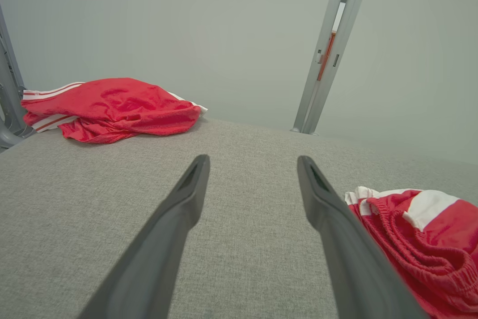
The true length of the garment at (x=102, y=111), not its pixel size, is 26.2 centimeters.
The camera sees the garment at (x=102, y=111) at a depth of 34.1 centimeters.
